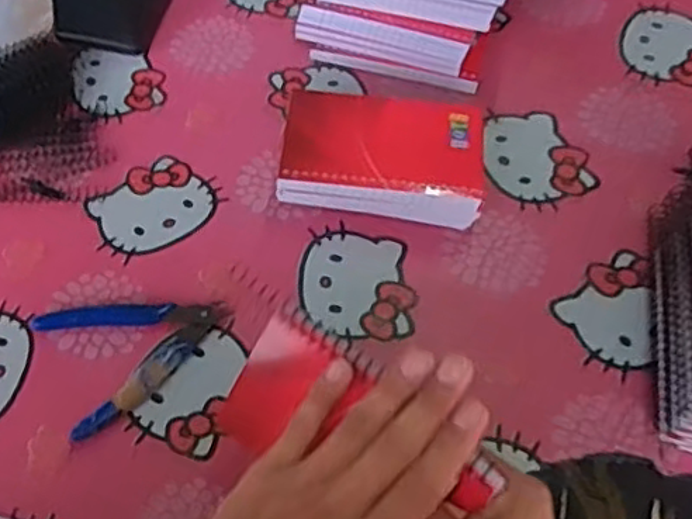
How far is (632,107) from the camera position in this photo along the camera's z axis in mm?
640

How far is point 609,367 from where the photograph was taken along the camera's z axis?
1.708 ft

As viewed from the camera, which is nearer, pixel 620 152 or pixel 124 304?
pixel 124 304

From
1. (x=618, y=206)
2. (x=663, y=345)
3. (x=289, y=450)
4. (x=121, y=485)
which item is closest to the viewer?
(x=289, y=450)

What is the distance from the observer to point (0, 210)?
21.32 inches

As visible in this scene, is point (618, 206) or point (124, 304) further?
point (618, 206)

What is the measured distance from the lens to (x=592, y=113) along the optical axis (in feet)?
2.079

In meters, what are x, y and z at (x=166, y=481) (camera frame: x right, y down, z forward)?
(-0.105, 0.129, 0.456)

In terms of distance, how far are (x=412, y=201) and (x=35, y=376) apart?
26.7 centimetres

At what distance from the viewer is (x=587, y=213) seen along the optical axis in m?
0.580

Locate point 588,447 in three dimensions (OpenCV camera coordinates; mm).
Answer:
(136, 108, 490)

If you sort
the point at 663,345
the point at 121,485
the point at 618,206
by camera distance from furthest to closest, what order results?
the point at 618,206 → the point at 663,345 → the point at 121,485

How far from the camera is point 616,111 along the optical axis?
0.637 m

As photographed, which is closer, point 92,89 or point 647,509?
point 647,509

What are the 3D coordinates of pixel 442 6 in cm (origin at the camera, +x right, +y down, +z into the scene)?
(6.9, -18.9, 61.1)

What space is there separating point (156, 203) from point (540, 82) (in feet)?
1.023

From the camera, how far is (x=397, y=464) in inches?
14.25

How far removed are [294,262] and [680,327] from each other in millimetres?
232

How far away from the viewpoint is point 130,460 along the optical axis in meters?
0.459

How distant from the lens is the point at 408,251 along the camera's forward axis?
21.73 inches

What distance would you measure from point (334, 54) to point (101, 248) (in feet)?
0.801

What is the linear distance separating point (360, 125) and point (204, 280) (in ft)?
0.492

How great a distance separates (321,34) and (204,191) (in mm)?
169
